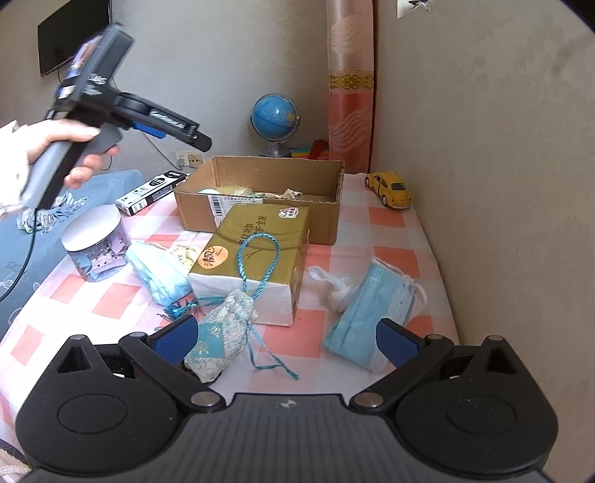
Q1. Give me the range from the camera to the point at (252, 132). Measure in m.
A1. Roughly 1.296 m.

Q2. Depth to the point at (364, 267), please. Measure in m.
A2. I'd estimate 0.320 m.

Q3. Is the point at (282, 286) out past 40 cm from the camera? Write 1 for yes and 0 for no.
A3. 0

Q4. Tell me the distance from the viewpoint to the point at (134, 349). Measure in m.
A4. It's roughly 0.075 m from the lens.

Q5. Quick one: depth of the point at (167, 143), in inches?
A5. I'd estimate 53.8 in.

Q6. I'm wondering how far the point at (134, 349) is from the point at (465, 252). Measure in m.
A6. It's about 0.300 m.

